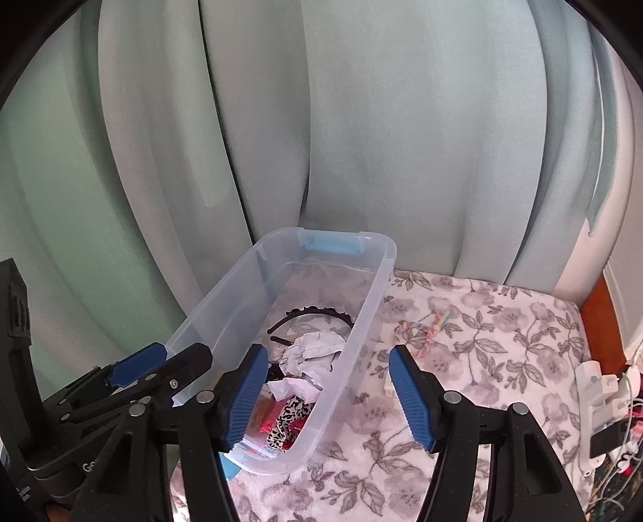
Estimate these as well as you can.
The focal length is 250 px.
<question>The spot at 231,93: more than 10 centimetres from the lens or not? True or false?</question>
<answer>true</answer>
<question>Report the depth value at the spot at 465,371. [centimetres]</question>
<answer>Somewhere near 30.6 centimetres.</answer>
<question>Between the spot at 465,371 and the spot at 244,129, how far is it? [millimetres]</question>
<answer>Roughly 488 millimetres.</answer>
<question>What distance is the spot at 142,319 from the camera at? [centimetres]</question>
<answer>It's about 33.6 centimetres away.</answer>
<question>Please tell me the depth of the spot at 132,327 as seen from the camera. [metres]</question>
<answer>Looks like 0.324 metres.</answer>
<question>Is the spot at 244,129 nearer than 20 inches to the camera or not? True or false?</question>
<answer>true</answer>
